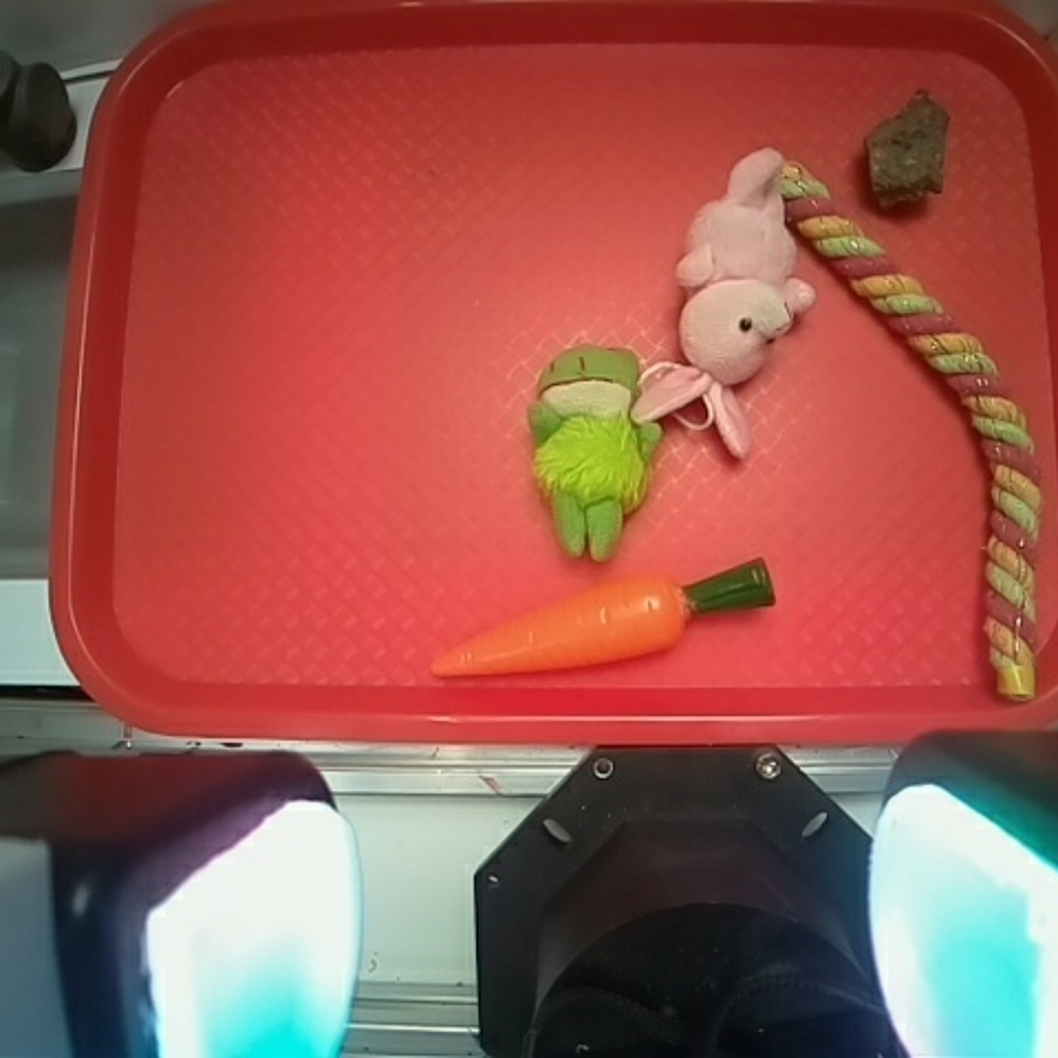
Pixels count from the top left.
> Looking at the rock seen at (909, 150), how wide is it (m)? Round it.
0.03 m.
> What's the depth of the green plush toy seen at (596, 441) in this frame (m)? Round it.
0.25 m.
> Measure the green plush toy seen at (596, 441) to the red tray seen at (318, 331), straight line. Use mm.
126 mm.
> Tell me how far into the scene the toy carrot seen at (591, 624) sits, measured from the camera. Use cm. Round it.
26 cm.
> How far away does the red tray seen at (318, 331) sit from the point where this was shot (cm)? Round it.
29 cm.
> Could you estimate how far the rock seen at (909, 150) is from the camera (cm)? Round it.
28 cm.
